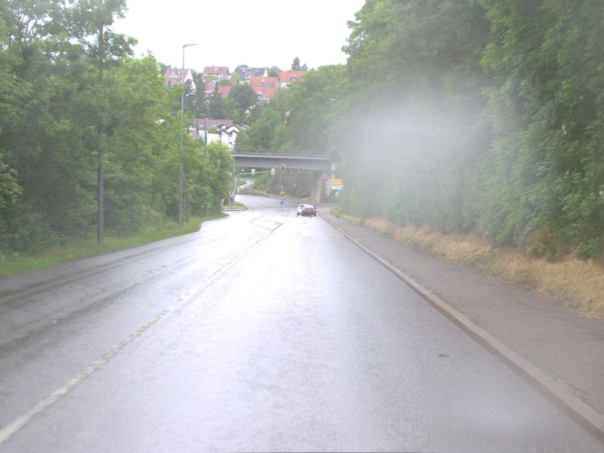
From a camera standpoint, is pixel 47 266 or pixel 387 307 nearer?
pixel 387 307

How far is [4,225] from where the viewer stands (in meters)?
33.3

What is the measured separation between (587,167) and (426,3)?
509 inches

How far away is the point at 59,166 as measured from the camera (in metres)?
40.5

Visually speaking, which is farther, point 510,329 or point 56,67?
point 56,67

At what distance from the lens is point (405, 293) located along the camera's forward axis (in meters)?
21.5

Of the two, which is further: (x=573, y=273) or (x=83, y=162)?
(x=83, y=162)

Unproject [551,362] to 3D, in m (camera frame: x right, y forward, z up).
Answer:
(2.31, 11.94, -1.26)

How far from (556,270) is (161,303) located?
8.52 meters

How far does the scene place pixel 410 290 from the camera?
72.8 feet

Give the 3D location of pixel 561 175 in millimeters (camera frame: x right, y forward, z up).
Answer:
(5089, 25246, 987)

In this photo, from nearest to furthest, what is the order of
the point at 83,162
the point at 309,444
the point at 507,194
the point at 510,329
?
the point at 309,444 → the point at 510,329 → the point at 507,194 → the point at 83,162

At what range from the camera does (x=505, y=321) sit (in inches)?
631

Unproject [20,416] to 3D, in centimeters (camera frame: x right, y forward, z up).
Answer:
(-201, 926, -135)

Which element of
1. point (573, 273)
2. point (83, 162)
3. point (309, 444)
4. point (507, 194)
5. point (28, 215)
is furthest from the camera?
point (83, 162)

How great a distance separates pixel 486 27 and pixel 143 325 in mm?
22325

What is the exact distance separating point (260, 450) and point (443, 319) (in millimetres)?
8900

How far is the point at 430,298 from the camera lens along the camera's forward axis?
20.7 meters

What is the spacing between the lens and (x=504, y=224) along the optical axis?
106 ft

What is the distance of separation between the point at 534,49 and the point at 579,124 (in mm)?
4141

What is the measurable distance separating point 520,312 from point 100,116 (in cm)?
2231

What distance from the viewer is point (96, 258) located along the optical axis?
34.1 m

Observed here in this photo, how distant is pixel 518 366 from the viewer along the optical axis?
38.9 ft
